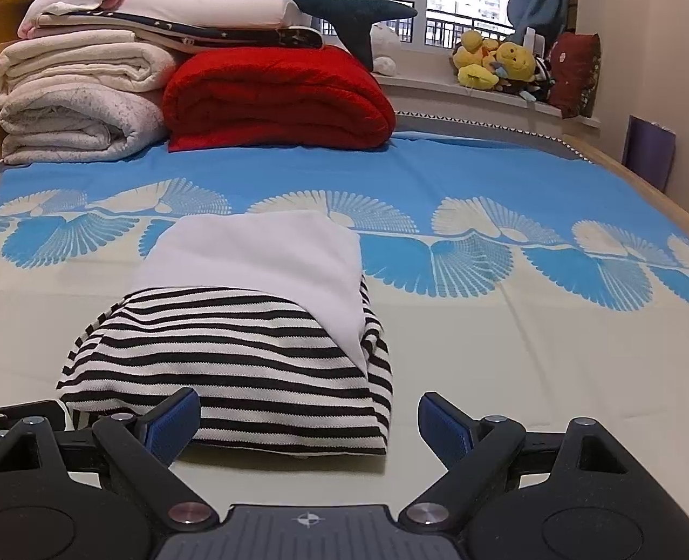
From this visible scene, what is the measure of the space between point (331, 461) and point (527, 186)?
32.44 inches

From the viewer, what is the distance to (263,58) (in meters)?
0.84

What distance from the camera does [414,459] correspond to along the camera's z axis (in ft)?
0.95

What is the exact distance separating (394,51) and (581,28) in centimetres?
91.0

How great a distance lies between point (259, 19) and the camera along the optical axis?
84.9cm

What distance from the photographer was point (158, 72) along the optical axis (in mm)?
855

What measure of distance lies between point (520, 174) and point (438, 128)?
15.73 inches

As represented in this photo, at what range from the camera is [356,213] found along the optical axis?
66.9 cm

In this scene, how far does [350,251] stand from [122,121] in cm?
76.8

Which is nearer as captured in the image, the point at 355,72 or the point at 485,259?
the point at 485,259

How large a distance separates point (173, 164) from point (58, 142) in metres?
0.41

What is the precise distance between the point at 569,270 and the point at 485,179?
0.37 metres

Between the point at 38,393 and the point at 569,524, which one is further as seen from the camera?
the point at 38,393

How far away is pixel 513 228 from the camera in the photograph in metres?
0.67

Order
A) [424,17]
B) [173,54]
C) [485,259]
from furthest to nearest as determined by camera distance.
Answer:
1. [424,17]
2. [173,54]
3. [485,259]

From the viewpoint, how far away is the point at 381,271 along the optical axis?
0.52 m

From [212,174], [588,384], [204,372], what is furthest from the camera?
[212,174]

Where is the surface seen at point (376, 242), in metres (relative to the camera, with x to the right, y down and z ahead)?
(0.047, -0.054, 0.586)

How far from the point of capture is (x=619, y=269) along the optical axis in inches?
23.10

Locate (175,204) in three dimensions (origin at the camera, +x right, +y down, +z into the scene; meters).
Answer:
(-0.290, -0.133, 0.650)

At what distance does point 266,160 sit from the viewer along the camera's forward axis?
0.87 m

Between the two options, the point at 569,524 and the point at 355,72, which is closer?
the point at 569,524

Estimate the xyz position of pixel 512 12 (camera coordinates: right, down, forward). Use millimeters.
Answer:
(896, -1382, 1630)
